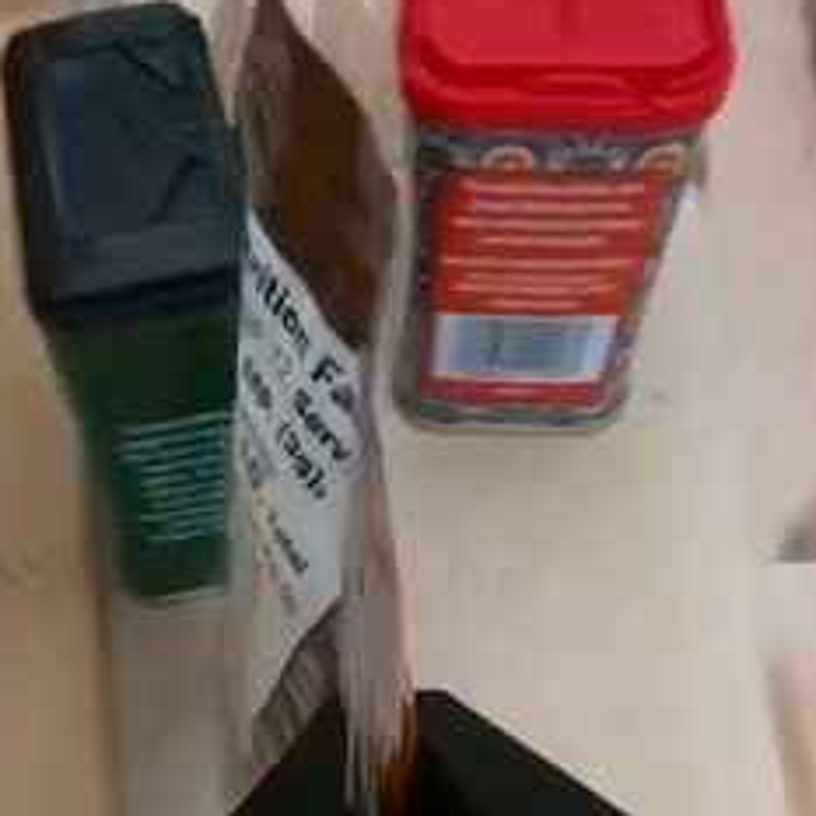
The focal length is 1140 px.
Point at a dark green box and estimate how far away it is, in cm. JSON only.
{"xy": [124, 152], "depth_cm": 15.7}
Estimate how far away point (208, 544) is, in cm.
20.5
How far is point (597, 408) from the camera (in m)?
0.229
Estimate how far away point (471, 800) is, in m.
0.081
